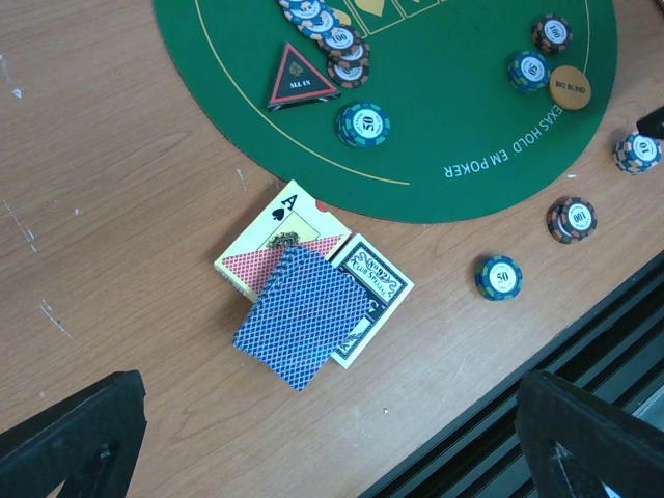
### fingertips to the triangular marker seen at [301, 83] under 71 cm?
Yes

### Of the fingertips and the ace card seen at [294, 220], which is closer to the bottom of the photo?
The fingertips

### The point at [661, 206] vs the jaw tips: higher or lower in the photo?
Higher

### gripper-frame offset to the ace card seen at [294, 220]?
Left: 2.9 cm; down: 4.3 cm; forward: 23.2 cm

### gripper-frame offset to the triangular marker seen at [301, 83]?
Left: 2.6 cm; up: 5.6 cm; forward: 30.9 cm

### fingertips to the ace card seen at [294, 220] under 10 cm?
No

